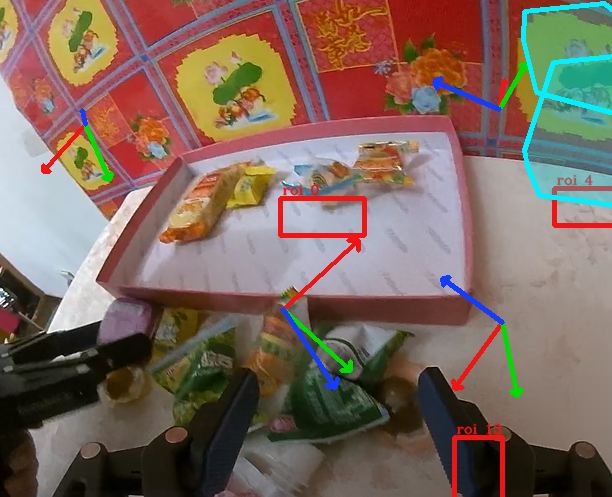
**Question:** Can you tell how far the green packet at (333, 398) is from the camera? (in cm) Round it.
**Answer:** 11 centimeters

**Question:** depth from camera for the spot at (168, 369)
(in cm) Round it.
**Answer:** 15 centimeters

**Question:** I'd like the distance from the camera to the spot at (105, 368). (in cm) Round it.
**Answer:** 15 centimeters

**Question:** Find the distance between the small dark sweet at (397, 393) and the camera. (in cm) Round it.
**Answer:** 12 centimeters

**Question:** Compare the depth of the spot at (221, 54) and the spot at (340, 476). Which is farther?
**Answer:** the spot at (221, 54)

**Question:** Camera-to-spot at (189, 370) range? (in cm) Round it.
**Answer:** 14 centimeters

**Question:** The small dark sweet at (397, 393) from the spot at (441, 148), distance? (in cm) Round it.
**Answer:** 21 centimeters

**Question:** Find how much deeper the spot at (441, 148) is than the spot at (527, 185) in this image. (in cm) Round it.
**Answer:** 5 centimeters

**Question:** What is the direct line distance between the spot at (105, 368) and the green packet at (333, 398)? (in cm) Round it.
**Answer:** 14 centimeters

